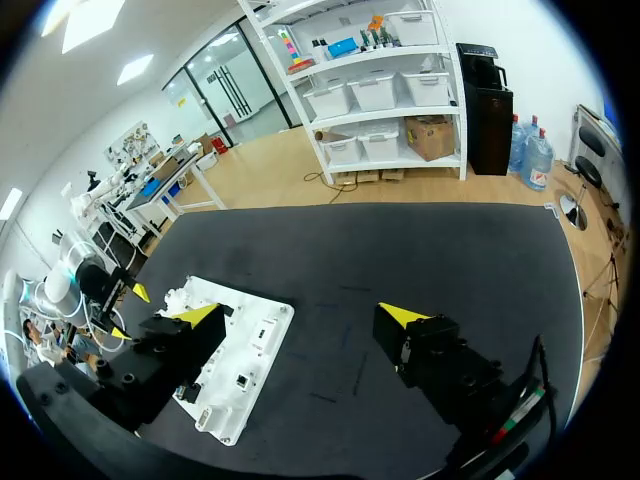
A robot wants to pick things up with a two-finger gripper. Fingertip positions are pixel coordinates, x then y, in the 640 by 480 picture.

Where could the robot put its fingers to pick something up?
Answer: [[253, 326], [286, 343]]

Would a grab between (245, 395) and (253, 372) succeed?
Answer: Yes

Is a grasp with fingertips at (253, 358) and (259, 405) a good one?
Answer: No

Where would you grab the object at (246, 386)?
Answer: [[244, 361], [251, 406]]

